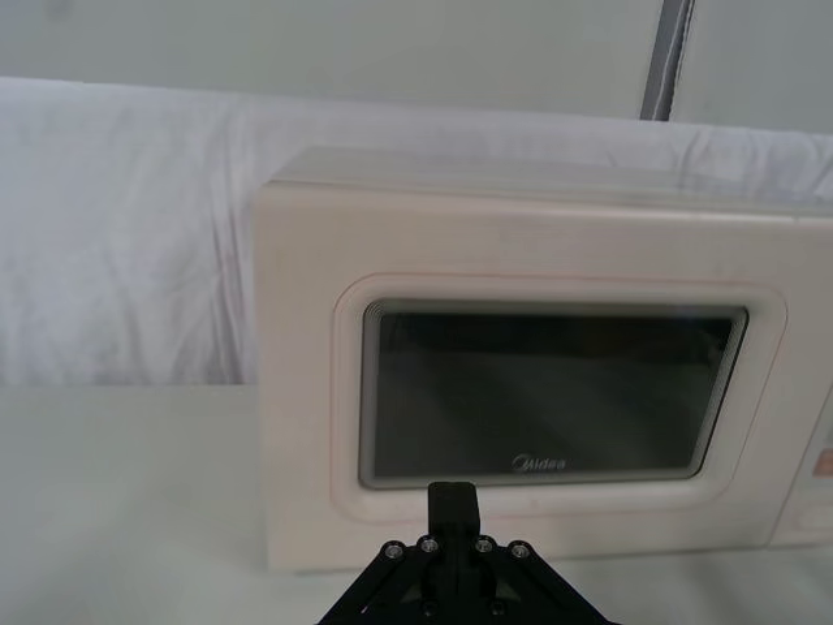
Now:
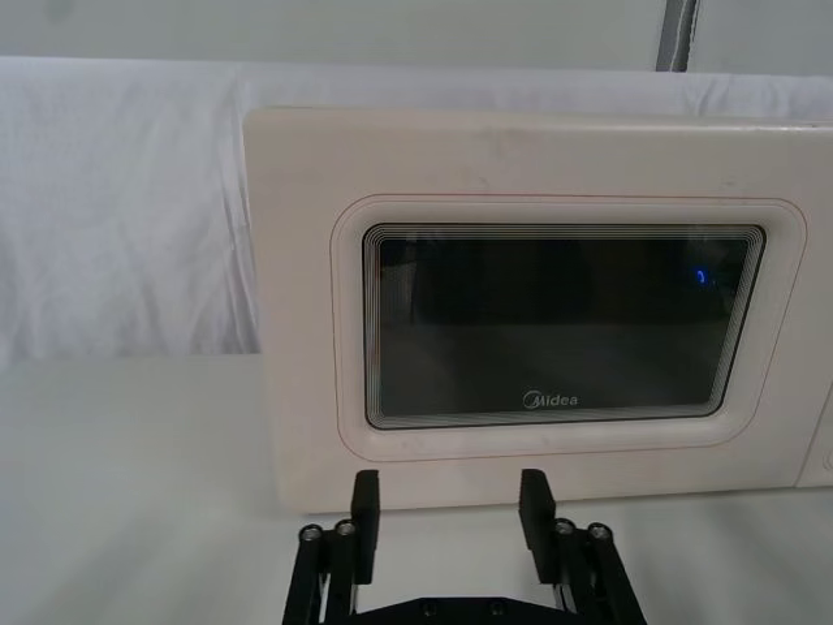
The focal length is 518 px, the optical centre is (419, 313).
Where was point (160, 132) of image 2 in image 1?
[151, 159]
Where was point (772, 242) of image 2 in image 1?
[754, 323]
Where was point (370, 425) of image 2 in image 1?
[363, 486]
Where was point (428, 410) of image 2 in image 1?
[420, 472]
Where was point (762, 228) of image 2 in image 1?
[746, 310]
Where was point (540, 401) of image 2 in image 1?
[529, 465]
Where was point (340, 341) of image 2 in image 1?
[337, 408]
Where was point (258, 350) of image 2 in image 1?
[243, 382]
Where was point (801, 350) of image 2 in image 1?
[777, 422]
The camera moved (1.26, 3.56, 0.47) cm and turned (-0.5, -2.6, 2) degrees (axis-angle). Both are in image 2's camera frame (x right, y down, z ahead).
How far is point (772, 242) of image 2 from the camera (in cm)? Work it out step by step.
Match in image 1: (754, 323)
Lens distortion: small
With the camera's turn undone = (754, 323) rotated by (0.5, 2.6, -2) degrees = (788, 306)
Parallax in y = 306 - 242 = 64 px
Pixels from centre = 306 - 313 = -7 px
Depth = (focal length * move down - pixels from centre * move ahead) / parallax = (518 * 3.56 - (-7) * 0.47) / 64 = (1844.08 - (-3.29)) / 64 = 1847.37 / 64 = 28.9 cm
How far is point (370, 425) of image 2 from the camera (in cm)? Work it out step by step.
Match in image 1: (363, 486)
Lens distortion: small
With the camera's turn undone = (363, 486) rotated by (0.5, 2.6, -2) degrees = (393, 482)
Parallax in y = 482 - 425 = 57 px
Pixels from centre = 482 - 313 = 169 px
Depth = (focal length * move down - pixels from centre * move ahead) / parallax = (518 * 3.56 - 169 * 0.47) / 57 = (1844.08 - 79.43) / 57 = 1764.65 / 57 = 31.0 cm
